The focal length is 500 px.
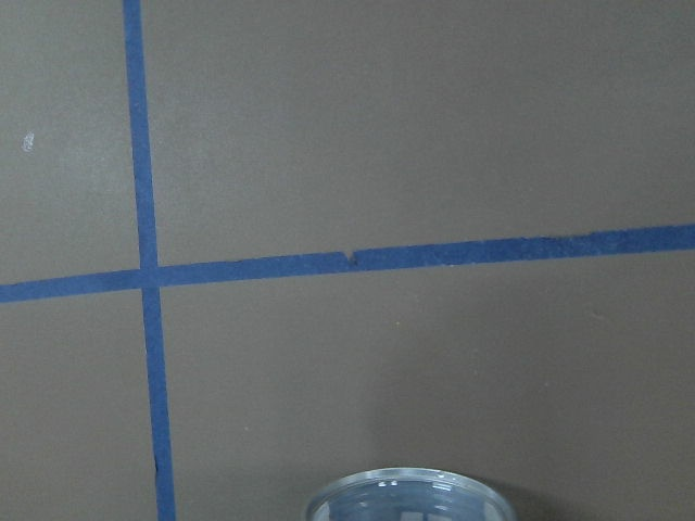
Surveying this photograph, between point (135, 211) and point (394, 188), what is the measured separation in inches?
5.19

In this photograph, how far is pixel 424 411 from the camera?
22.1 centimetres

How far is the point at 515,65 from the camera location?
8.41 inches

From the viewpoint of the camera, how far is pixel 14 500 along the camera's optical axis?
0.270 meters

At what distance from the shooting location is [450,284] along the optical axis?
8.62 inches

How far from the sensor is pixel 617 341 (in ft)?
0.668

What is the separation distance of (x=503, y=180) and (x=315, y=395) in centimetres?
12.7

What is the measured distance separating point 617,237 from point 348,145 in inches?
4.72

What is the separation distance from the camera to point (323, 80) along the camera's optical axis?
0.763ft

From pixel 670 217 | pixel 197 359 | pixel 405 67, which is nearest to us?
pixel 670 217

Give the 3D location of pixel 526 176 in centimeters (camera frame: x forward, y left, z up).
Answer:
(21.2, -7.5, 3.6)

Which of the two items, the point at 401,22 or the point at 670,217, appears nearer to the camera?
the point at 670,217

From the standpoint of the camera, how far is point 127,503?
0.255 m

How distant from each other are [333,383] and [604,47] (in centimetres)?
18.4

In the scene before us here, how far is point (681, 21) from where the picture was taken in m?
0.199

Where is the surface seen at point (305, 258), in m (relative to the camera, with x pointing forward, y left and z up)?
(0.234, 0.019, 0.002)

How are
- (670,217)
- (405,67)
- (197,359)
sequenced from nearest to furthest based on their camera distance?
(670,217) → (405,67) → (197,359)

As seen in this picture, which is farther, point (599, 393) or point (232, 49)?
point (232, 49)

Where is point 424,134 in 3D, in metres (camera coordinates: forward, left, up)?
(0.222, -0.034, 0.057)

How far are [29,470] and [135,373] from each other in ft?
0.279

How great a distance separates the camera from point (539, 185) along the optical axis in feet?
0.692

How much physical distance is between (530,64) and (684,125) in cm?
6.5
